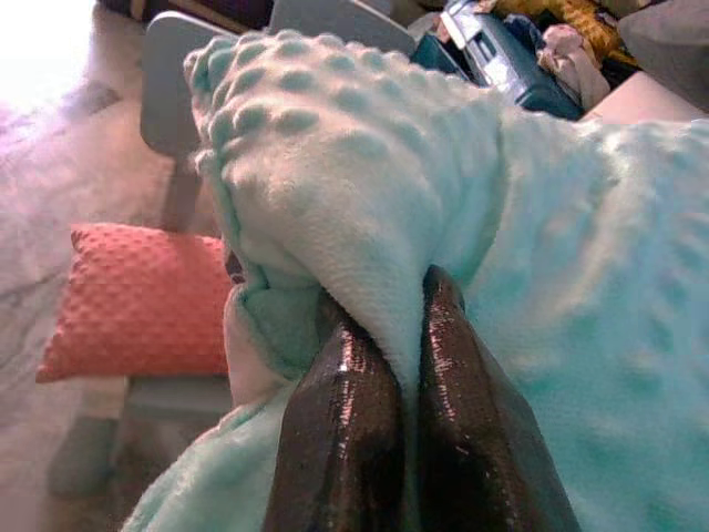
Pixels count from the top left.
### depth of the surface at x=575, y=18
I need it in cm. A rough figure will do.
About 102 centimeters

### As seen in the photo, which lies farther from the camera: the surface at x=468, y=254 or the surface at x=40, y=166?
The surface at x=40, y=166

### Give me the range from the camera to the surface at x=367, y=63. I need it in cm. A rough figure will do.
About 13 centimeters

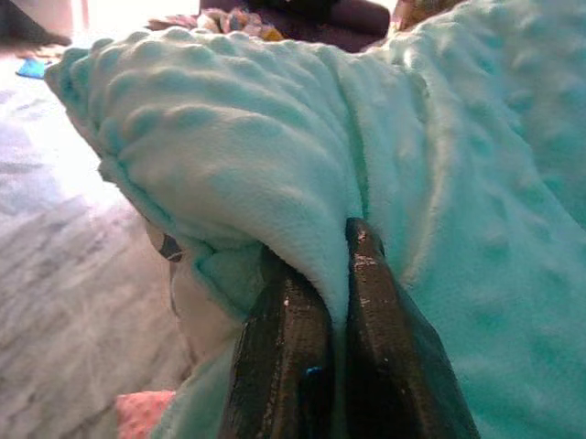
### depth of the surface at x=116, y=381
I need it in cm. A rough figure will do.
About 80 centimeters

### Give me the range from the camera to the surface at x=235, y=154. I need it in cm. A rough figure will do.
About 8 centimeters

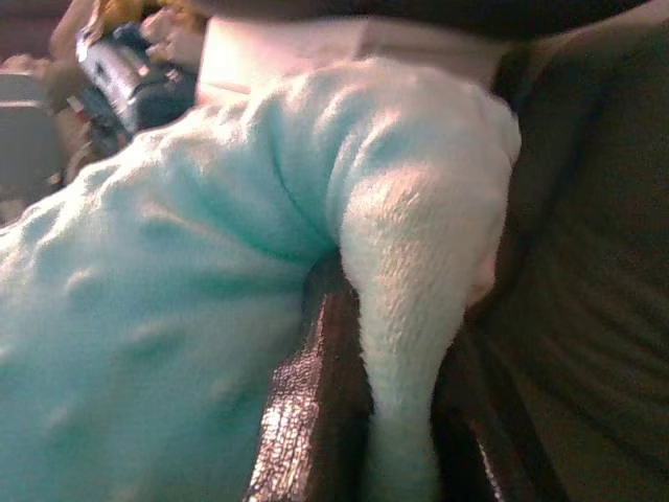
### depth of the surface at x=425, y=166
I need it in cm. A rough figure will do.
About 7 centimeters

### Give me the range from the camera to the surface at x=199, y=290. I need it in cm. A rough figure will do.
About 9 centimeters

